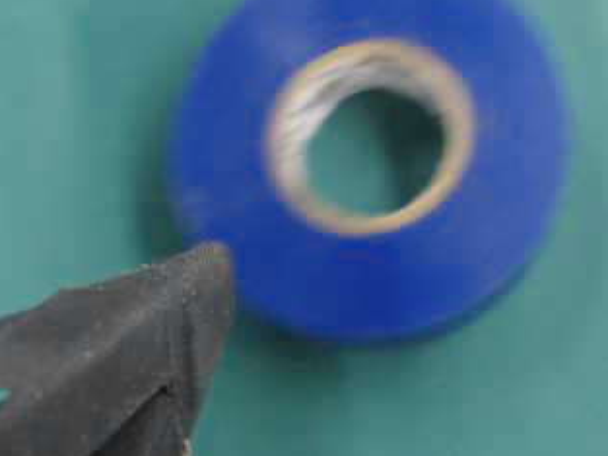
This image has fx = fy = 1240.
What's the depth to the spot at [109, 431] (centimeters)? 13.1 cm or so.
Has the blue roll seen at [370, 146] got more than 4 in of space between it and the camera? Yes.
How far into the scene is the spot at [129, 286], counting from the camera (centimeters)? It's 14.5 cm away.
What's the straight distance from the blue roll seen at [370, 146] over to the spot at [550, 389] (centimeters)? That's roughly 5.9 cm.
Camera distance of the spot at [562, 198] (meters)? Estimated at 0.236 m.
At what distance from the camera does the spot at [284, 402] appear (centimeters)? Roughly 23.3 cm from the viewpoint.
